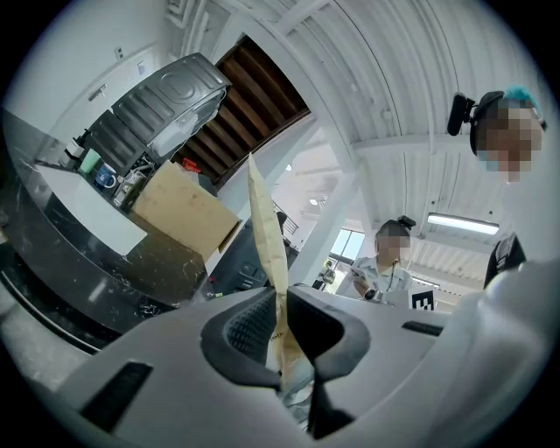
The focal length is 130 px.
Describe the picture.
A fisheye view from a gripper shows its dark jaws around a pale yellowish item, with a dark counter, a cardboard piece and a dark case on the left, and people wearing head-mounted gear on the right in a white industrial room.

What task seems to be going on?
Picking up or moving a thin, pale item

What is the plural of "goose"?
Geese

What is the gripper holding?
It is holding a thin, pale yellowish item that looks like paper or a flat packet.

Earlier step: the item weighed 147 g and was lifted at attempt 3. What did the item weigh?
147 g

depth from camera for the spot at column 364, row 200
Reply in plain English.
Looks like 1.99 m.

